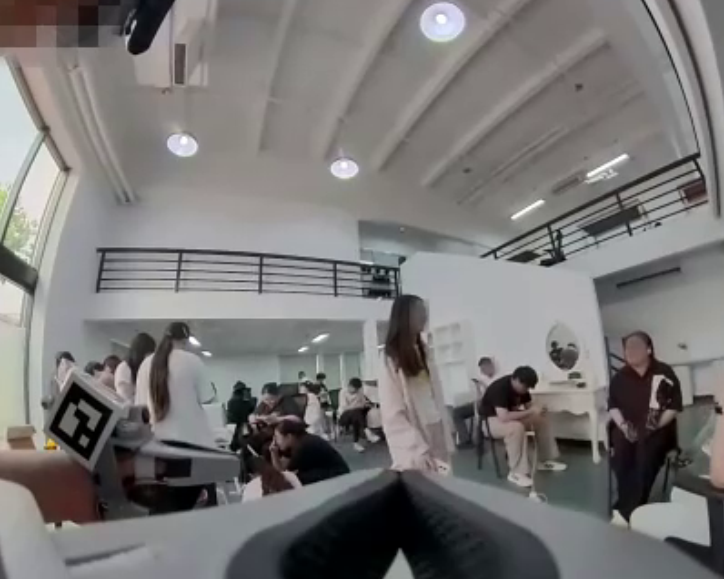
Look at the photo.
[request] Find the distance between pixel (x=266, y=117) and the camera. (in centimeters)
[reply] 530.0 cm
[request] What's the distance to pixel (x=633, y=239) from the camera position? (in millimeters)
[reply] 2962 mm
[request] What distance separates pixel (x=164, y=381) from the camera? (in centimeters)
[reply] 147.3 cm
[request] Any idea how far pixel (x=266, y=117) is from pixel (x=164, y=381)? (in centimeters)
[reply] 564.8 cm
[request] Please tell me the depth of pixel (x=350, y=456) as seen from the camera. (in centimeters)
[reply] 357.4 cm
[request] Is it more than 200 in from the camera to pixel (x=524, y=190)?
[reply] yes
